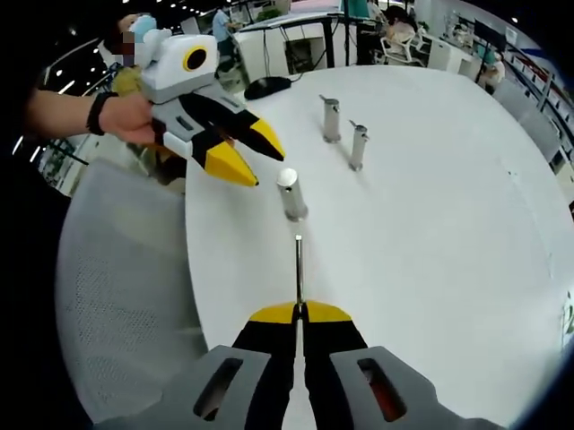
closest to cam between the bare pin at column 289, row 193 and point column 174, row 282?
the bare pin at column 289, row 193

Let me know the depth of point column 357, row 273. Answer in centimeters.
17.2 cm

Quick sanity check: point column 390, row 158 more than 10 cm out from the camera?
yes

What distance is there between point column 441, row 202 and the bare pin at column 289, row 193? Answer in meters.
0.193 m

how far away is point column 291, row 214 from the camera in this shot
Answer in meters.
0.194 m

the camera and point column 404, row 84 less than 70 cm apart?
yes

